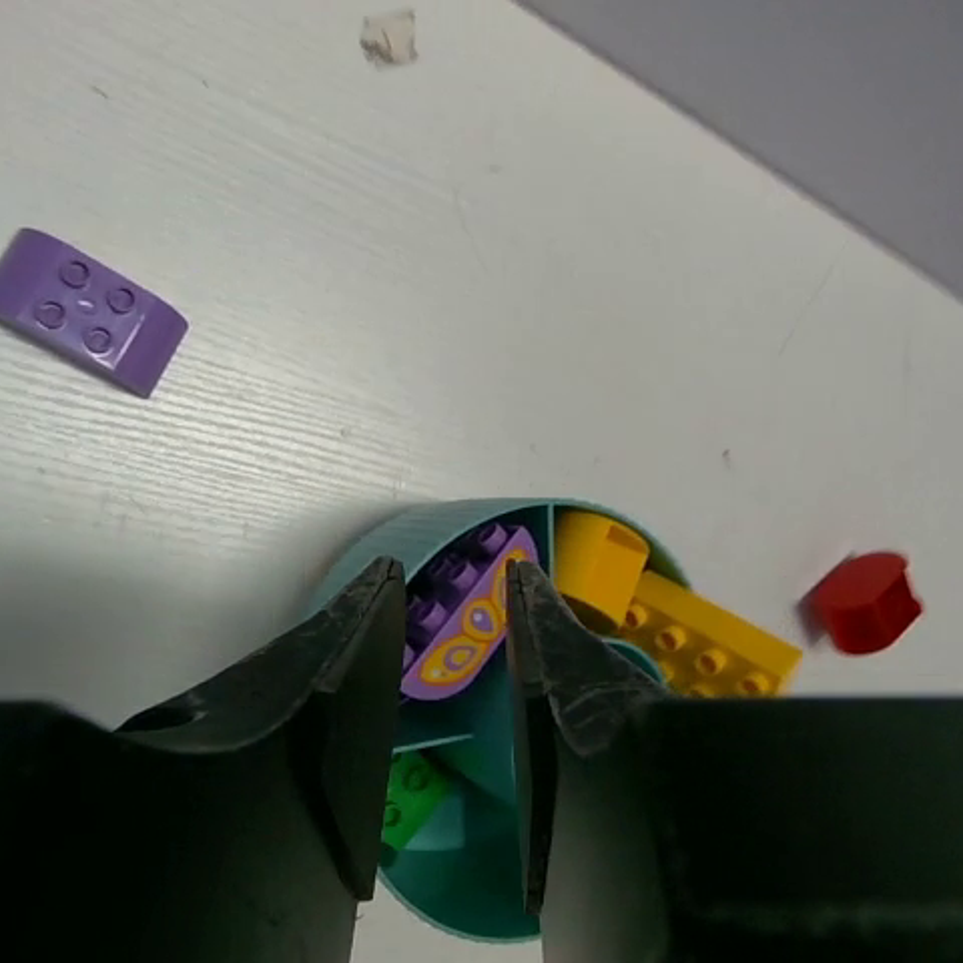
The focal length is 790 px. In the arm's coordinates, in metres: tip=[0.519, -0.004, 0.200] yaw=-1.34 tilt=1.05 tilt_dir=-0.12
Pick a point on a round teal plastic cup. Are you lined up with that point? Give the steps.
Round teal plastic cup: at (458, 883)
Where the gripper would land if it went straight down: (231, 556)
Offset right in the image ≈ 0.063 m
Offset up in the image ≈ -0.113 m
Image right, in the arm's axes = (cos(yaw), sin(yaw)) = (cos(-1.34), sin(-1.34)) = (0.229, -0.973)
Image up, in the arm's axes = (-sin(yaw), cos(yaw)) = (0.973, 0.229)
Move = offset right × image right + offset up × image up = 0.063 × (0.229, -0.973) + (-0.113) × (0.973, 0.229) = (-0.096, -0.087) m
Goal = tip + move = (0.519, -0.004) + (-0.096, -0.087) = (0.423, -0.091) m
Length of the move = √((-0.096)² + (-0.087)²) = 0.130 m
Lined up (within 0.02 m)? 0.130 ≥ 0.02, so no
